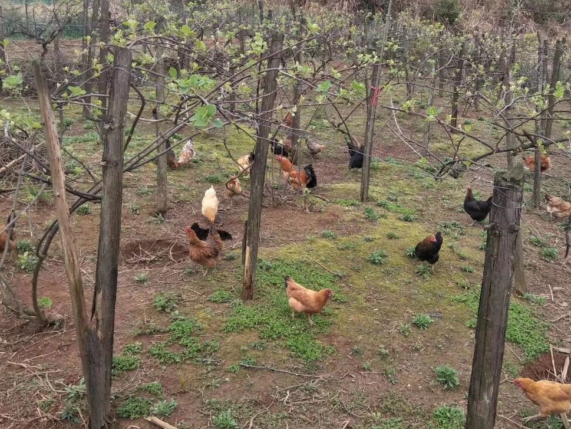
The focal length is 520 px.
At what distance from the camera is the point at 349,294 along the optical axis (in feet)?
15.6

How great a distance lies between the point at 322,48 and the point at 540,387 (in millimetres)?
8899

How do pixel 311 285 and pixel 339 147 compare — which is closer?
pixel 311 285

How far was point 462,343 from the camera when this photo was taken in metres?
4.21

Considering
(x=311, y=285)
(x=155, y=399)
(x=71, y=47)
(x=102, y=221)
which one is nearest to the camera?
(x=102, y=221)

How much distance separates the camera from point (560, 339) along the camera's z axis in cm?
440

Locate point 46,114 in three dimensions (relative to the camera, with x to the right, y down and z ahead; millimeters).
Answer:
(-1097, -468, 2468)

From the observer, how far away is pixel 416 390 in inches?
144

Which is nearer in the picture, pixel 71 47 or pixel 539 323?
pixel 539 323

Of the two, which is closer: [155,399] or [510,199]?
[510,199]

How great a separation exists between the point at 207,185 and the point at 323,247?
225 centimetres

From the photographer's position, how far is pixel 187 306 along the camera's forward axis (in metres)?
4.41

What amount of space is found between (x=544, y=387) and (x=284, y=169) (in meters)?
4.20

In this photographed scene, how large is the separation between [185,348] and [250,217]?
1.08 m

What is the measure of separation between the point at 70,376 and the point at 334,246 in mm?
2855

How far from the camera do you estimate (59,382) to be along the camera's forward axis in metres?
3.51

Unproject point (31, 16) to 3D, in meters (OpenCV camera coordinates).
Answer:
(-7.45, -5.86, 15.55)

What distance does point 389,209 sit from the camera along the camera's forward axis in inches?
265

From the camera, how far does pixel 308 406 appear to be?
3.47 m

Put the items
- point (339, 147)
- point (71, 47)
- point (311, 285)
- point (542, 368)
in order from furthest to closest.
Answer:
point (71, 47), point (339, 147), point (311, 285), point (542, 368)

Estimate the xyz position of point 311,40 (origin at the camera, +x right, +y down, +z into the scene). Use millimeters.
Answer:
(168, -1120, 3260)

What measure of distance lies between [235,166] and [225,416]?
16.3ft

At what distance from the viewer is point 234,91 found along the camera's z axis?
314 cm
